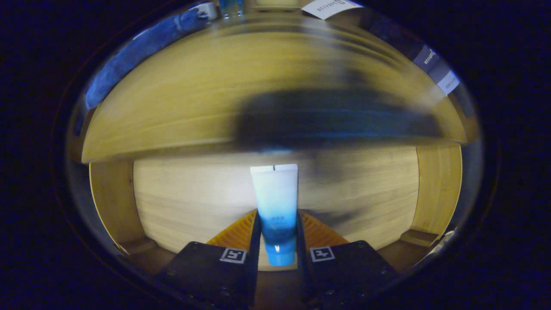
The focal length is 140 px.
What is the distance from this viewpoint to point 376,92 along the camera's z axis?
4.78 inches

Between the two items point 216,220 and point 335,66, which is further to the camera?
point 216,220

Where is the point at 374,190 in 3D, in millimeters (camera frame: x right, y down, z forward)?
(122, 43, 146)

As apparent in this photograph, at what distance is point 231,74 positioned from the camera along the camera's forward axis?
0.117 m

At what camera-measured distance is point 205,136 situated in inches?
5.22

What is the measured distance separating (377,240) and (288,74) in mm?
310

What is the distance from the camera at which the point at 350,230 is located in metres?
0.154

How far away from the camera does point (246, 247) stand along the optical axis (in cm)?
7.6

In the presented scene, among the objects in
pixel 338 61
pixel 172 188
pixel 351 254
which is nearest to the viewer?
pixel 351 254

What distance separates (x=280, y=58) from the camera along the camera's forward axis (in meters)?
0.113

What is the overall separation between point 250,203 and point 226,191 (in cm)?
3.1

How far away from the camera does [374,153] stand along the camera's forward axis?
5.45 inches

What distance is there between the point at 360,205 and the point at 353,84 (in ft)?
0.553

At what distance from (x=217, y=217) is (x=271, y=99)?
168 millimetres

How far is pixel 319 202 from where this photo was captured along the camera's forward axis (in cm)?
14.8

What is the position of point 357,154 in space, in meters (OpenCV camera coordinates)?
(0.086, -0.008, 0.139)

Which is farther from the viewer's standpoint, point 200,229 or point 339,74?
point 200,229

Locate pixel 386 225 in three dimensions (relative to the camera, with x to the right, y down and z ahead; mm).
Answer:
(176, 122, 155)

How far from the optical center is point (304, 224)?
112 mm

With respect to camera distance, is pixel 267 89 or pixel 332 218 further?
pixel 332 218

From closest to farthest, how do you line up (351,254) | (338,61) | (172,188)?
(351,254)
(338,61)
(172,188)

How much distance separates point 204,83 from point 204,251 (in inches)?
6.90

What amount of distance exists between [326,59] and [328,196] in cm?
18.2
